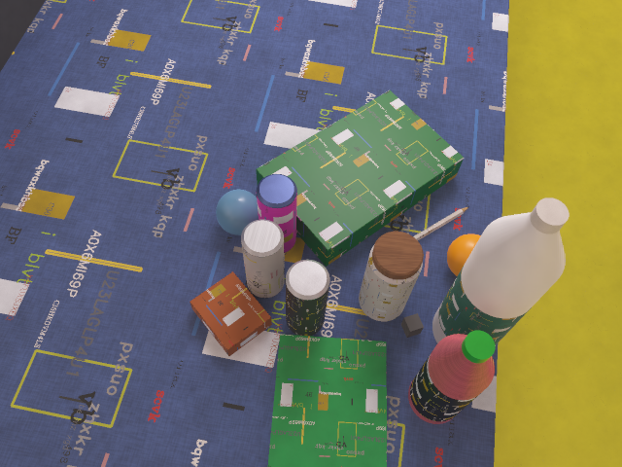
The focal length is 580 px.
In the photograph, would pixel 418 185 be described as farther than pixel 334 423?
Yes

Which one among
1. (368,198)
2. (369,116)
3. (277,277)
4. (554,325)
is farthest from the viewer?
(554,325)

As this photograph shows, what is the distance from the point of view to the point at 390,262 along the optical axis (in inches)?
27.06

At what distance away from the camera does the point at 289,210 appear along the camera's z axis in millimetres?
757

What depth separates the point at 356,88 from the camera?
3.352 ft

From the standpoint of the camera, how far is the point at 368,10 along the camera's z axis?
112.3 cm

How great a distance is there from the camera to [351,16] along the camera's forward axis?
1113 millimetres

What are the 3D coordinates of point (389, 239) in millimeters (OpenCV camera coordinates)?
(94, 8, 702)

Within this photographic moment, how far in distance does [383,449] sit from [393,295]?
0.621 ft

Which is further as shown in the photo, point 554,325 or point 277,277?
point 554,325

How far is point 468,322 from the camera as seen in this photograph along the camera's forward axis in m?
0.690

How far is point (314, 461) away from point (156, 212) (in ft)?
1.403

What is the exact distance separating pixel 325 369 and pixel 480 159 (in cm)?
44.1

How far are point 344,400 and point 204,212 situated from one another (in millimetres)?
350

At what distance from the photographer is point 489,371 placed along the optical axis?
2.003 ft

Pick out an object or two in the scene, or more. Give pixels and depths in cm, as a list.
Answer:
- jar (390, 275): 68.6 cm
- can (263, 258): 70.9 cm
- box (362, 174): 86.7 cm
- bottle (505, 273): 58.1 cm

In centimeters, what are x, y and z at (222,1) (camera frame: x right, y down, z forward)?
(-17.1, -44.7, 112.1)

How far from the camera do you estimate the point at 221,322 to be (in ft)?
2.524
